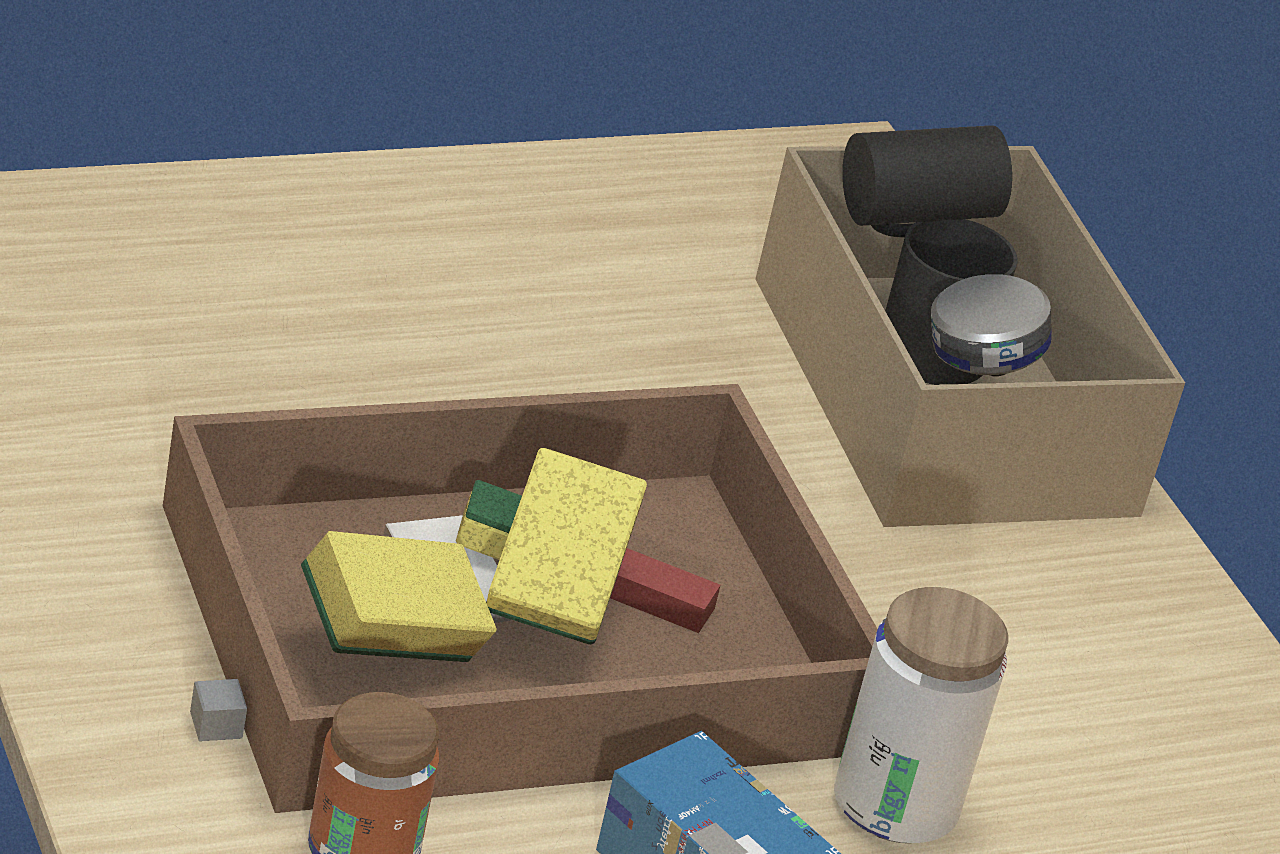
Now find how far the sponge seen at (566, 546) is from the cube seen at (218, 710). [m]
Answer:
0.26 meters
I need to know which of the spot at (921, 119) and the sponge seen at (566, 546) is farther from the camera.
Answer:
the spot at (921, 119)
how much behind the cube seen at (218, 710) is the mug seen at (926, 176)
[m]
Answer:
0.40 meters
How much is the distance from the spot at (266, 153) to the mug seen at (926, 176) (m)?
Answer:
2.01 meters
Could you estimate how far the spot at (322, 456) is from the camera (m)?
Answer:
2.47 meters
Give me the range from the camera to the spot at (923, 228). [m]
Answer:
2.74 meters
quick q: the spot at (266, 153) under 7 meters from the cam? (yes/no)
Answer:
yes
